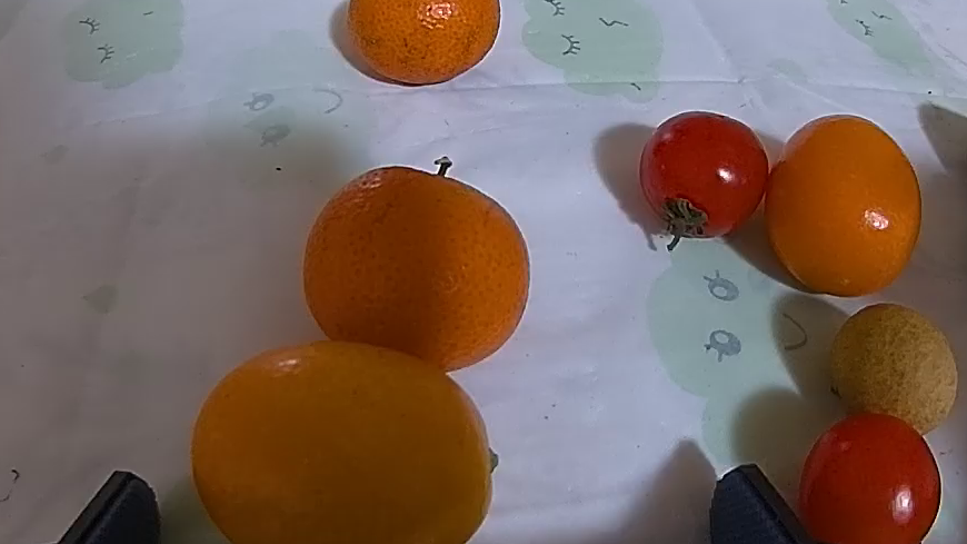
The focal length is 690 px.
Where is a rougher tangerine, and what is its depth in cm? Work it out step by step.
Location: (418, 267)
Edge pixels: (310, 230), (528, 291)
Size in the image = √((528 - 310)² + (291 - 230)²) = 226 px
Physical size ≈ 3.8 cm
Depth = focal length · physical size / size in the image = 690 · 3.8 / 226 = 11.6 cm
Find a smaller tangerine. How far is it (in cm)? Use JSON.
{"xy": [424, 17], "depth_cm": 16.1}
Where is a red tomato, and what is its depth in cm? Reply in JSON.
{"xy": [869, 490], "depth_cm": 9.1}
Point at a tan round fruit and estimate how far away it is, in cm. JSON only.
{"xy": [894, 367], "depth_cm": 10.5}
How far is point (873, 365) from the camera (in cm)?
10.8
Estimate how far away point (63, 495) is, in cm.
11.4
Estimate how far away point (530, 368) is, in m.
0.130
